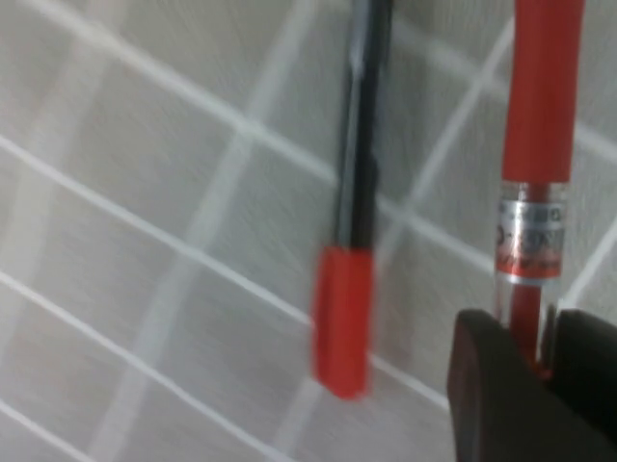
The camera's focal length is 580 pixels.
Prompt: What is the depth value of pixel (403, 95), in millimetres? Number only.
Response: 152

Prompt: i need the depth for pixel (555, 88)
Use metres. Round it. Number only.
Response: 0.10

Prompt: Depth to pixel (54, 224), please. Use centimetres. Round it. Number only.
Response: 17

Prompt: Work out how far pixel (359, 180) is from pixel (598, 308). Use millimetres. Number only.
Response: 72

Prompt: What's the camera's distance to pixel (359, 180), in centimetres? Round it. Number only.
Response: 15

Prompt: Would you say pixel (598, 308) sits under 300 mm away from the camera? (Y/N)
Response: Y.

